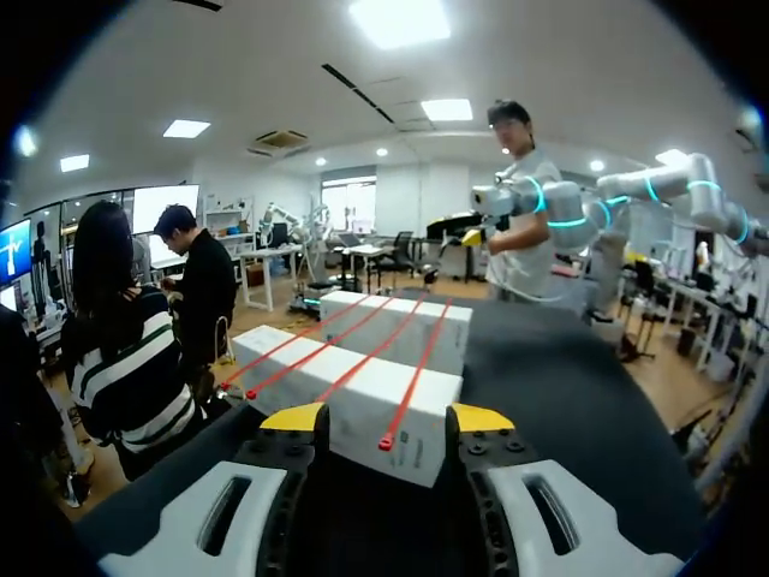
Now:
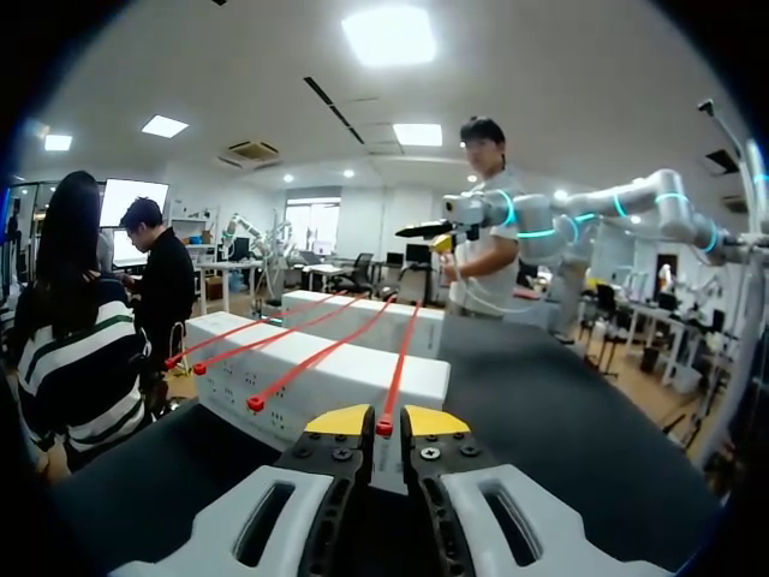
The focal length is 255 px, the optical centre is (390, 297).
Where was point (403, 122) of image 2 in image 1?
[430, 98]
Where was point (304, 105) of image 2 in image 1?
[326, 91]
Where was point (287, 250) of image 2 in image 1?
[326, 233]
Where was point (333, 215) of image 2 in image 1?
[370, 194]
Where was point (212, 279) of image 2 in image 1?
[252, 266]
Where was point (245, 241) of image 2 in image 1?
[283, 226]
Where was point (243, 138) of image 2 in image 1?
[269, 129]
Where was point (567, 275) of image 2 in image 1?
[606, 251]
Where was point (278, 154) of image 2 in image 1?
[307, 139]
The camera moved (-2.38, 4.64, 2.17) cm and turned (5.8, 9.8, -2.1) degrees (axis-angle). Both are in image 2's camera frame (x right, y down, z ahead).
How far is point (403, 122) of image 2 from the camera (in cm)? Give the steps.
Match in image 1: (430, 98)
Lens distortion: too large to triangulate
Estimated depth ≈ 259.9 cm
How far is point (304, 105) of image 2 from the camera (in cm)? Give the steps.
Match in image 1: (326, 91)
Lens distortion: too large to triangulate
Estimated depth ≈ 213.3 cm
